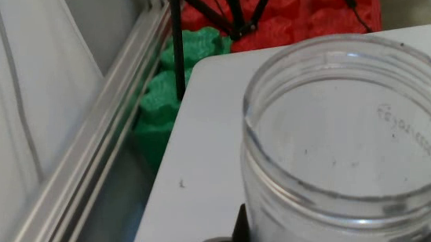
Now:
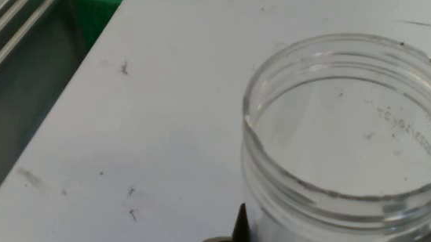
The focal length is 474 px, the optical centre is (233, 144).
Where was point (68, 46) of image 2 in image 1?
[136, 168]
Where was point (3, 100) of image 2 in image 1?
[99, 223]
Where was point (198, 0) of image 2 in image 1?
[222, 119]
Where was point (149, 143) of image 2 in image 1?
[209, 232]
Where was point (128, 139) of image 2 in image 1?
[195, 232]
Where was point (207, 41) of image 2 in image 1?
[235, 148]
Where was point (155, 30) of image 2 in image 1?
[198, 150]
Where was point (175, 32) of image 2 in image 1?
[211, 148]
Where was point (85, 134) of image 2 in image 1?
[166, 236]
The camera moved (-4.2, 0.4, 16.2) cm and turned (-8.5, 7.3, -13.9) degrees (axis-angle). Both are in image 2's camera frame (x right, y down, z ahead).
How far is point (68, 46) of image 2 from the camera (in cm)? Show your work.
Match in image 1: (136, 168)
Lens distortion: small
Without the rotation = (136, 168) rotated by (8.5, -7.3, 13.9) degrees = (76, 65)
Shift in y = 65 - 46 = 19 px
Pixels from centre = 65 - 144 = -79 px
Depth = (focal length * move down - pixels from centre * move ahead) / shift = (474 * 0.4 - (-79) * 16.2) / 19 = (189.6 - (-1279.8)) / 19 = 1469.4 / 19 = 77.3 cm
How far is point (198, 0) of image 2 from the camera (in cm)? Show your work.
Match in image 1: (222, 119)
Lens distortion: small
Without the rotation = (222, 119) rotated by (8.5, -7.3, 13.9) degrees = (176, 38)
Shift in y = 38 - 0 = 38 px
Pixels from centre = 38 - 144 = -106 px
Depth = (focal length * move down - pixels from centre * move ahead) / shift = (474 * 0.4 - (-106) * 16.2) / 38 = (189.6 - (-1717.2)) / 38 = 1906.8 / 38 = 50.2 cm
